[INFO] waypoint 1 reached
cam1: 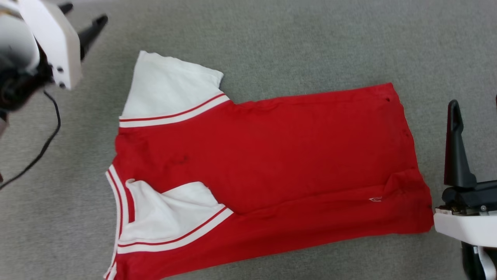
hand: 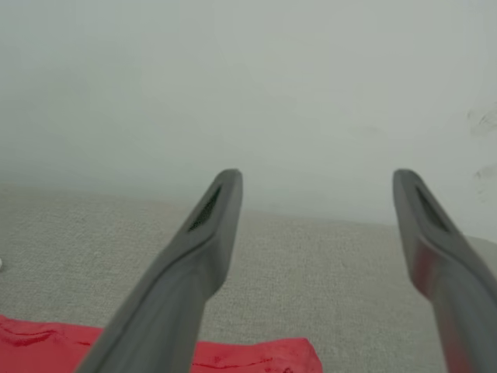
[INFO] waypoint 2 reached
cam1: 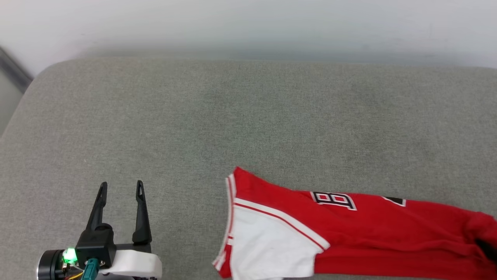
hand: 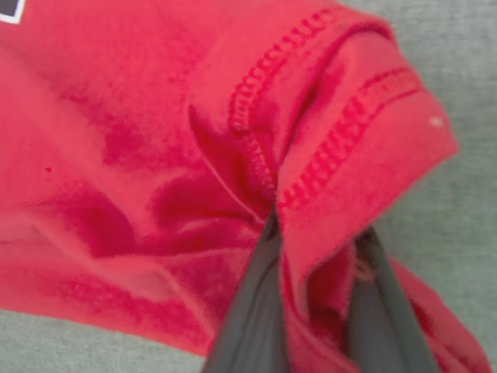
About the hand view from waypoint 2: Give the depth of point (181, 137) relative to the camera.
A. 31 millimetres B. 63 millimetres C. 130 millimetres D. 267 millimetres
C

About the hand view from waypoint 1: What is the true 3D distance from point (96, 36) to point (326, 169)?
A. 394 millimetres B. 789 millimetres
A

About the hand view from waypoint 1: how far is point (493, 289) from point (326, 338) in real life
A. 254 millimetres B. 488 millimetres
A

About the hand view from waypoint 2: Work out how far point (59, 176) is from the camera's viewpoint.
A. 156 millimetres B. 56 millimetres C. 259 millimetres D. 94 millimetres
A

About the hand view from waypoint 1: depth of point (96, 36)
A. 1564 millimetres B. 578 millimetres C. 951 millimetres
B

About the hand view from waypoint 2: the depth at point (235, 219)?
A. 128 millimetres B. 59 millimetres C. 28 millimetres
A

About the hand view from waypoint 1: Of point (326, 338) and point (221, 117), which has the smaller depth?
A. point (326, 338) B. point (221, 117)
A

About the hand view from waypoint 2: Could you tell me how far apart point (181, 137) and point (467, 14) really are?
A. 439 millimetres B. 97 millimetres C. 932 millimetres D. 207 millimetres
B

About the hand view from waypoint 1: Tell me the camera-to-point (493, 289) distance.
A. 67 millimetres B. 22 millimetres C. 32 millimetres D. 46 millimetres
A

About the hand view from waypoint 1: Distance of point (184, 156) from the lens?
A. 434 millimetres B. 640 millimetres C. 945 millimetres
B

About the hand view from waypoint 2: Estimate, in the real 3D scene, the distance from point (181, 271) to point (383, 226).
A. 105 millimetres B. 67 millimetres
B

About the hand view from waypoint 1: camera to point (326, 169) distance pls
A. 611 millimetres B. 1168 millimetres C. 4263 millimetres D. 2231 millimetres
A

